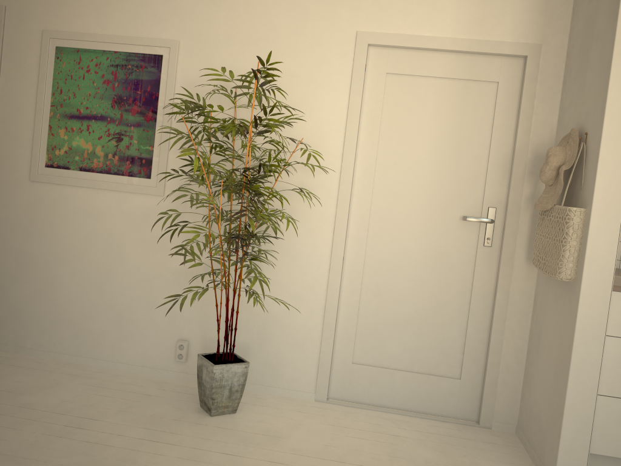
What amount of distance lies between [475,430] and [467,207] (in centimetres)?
117

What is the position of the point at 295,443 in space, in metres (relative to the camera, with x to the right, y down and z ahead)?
(-0.07, 0.97, 2.43)

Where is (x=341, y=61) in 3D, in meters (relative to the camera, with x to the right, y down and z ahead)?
(0.17, -0.91, 2.91)

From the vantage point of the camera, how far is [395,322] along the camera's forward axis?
2.95m

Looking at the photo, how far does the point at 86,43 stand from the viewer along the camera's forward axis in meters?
3.08

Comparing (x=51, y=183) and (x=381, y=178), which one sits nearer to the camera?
(x=381, y=178)

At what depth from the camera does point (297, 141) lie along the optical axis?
2952mm

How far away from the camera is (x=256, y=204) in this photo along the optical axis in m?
2.54

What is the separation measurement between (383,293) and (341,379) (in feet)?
1.75

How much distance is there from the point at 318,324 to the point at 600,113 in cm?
170

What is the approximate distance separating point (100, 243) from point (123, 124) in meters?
0.69

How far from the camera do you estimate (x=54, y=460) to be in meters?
2.06

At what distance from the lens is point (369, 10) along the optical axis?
113 inches

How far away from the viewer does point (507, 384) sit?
2852mm

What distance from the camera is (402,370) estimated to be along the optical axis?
9.70ft

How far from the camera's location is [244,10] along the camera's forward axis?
2.97 m

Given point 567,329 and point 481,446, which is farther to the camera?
point 481,446

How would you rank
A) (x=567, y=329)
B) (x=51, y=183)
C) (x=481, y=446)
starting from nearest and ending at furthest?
1. (x=567, y=329)
2. (x=481, y=446)
3. (x=51, y=183)

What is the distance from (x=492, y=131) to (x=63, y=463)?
2500 millimetres

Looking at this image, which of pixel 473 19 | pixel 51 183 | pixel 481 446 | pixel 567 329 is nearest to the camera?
pixel 567 329

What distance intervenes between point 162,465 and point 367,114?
1966mm

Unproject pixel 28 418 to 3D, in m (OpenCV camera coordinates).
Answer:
(-1.25, 0.84, 2.38)
